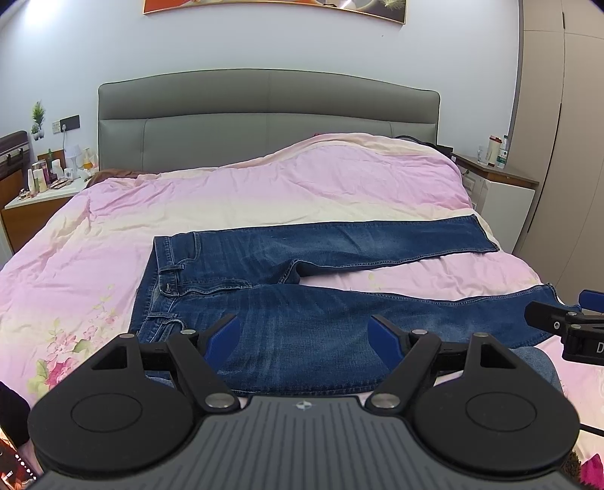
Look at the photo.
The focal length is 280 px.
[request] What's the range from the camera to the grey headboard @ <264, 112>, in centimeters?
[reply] 123.4 cm
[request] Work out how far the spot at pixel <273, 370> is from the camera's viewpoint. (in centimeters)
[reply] 38.9 cm
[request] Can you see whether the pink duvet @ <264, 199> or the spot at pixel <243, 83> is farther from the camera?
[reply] The spot at pixel <243, 83>
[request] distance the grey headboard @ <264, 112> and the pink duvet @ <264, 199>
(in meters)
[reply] 0.624 m
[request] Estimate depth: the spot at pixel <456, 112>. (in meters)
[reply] 1.497 m
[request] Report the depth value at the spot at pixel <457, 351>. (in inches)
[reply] 3.3 in
